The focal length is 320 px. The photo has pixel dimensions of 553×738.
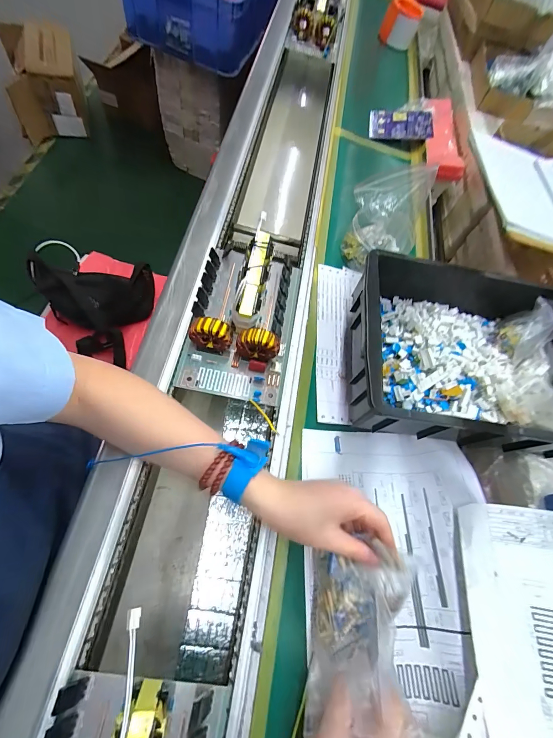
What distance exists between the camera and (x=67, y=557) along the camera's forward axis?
295 mm

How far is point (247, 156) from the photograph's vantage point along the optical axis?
560 mm

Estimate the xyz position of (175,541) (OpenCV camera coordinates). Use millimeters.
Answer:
(-130, 223, 406)

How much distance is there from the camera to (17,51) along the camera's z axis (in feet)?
4.810

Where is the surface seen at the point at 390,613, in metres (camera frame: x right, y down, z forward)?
(0.098, 0.209, 0.269)

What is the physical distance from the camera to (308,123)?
0.870 m

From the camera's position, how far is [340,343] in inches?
17.01

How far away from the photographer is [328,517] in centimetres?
26.0

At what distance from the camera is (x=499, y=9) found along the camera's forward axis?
68.3cm

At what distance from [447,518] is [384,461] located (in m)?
0.083

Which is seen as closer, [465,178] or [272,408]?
[272,408]

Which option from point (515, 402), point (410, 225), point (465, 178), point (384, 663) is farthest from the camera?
point (465, 178)

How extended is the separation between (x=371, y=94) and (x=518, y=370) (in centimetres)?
94.1

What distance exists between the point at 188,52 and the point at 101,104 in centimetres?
77.4

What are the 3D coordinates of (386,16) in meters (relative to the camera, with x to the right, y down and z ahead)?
(0.284, -0.905, 0.811)

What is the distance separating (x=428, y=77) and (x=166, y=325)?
114.3cm

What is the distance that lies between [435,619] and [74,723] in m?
0.327

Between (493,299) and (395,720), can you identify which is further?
(493,299)

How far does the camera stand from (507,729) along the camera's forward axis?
24.1 cm

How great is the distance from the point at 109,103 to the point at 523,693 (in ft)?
7.515

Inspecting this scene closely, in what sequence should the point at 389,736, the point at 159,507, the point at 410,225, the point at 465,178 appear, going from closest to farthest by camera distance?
the point at 389,736, the point at 159,507, the point at 410,225, the point at 465,178

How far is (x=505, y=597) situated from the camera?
281mm

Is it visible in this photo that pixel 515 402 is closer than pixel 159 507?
Yes
